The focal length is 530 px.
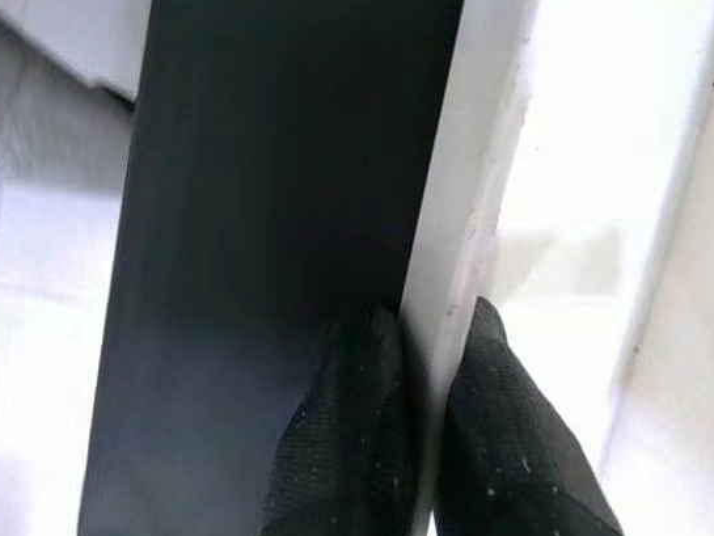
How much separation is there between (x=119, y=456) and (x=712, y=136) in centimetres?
15.8

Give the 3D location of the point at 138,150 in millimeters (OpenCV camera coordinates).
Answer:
(-45, -24, 111)

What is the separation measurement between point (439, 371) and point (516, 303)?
2.40 inches

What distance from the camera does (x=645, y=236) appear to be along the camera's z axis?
0.420 ft

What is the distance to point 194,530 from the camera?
12.3cm

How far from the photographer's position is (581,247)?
12.5cm

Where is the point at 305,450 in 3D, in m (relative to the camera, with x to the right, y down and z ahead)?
(-0.006, 0.021, 0.061)

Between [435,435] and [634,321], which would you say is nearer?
[435,435]

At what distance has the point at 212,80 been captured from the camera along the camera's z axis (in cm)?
10.5

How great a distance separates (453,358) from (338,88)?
59 millimetres

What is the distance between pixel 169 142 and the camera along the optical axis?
108 mm

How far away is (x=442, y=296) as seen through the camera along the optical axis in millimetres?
71

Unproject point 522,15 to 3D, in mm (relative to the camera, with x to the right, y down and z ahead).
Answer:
(19, -29, 60)

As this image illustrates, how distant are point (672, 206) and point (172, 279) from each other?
0.118m

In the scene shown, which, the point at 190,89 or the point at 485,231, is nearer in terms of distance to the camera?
the point at 485,231

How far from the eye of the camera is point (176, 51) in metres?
0.106

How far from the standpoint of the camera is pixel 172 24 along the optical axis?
105 millimetres

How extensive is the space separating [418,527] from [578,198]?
8.4 centimetres

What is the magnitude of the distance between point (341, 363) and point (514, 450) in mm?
23

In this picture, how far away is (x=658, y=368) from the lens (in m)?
0.131
